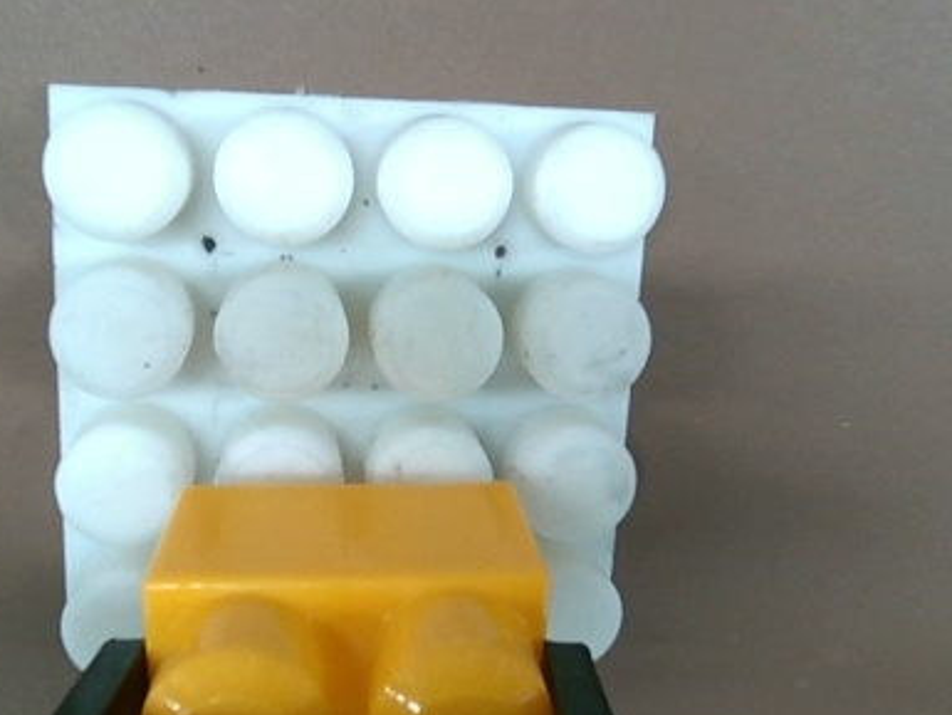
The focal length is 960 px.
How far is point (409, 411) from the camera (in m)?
0.204
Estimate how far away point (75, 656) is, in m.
0.203
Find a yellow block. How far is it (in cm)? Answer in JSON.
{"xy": [325, 619], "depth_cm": 14.7}
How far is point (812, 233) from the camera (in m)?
0.221
